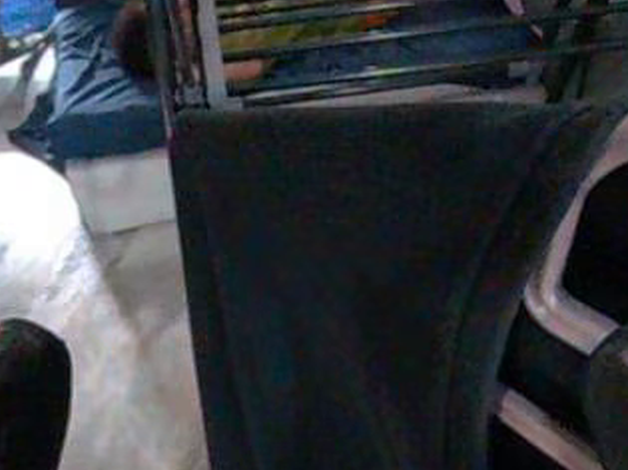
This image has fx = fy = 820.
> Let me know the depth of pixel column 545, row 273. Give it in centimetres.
It's 15.5 centimetres away.
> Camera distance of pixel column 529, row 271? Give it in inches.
The depth is 6.1 inches.
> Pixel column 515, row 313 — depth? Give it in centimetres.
I'd say 15.8 centimetres.
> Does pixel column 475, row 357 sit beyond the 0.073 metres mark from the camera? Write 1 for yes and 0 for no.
1
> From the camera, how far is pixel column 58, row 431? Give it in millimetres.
About 94 millimetres.
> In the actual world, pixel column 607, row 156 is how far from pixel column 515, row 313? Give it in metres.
About 0.034 metres.
